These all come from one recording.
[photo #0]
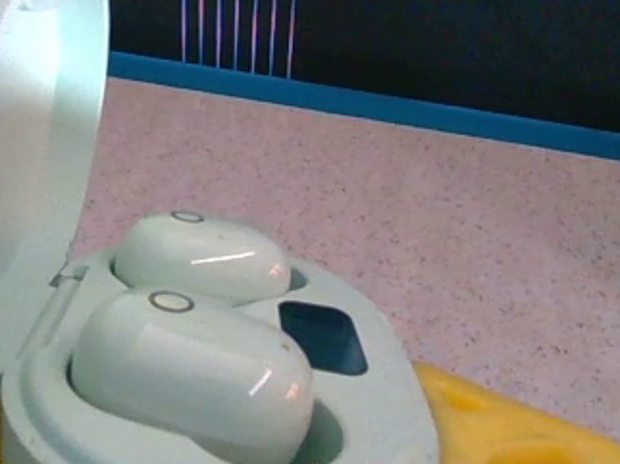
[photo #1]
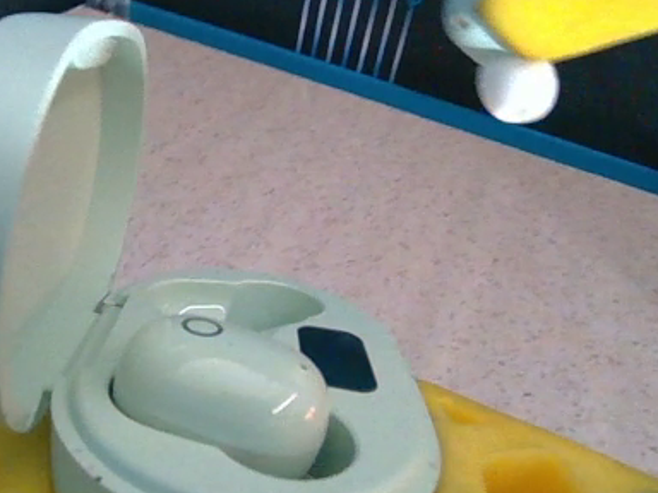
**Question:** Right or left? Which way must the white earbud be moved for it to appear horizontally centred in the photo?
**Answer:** right

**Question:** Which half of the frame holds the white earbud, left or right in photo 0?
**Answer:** left

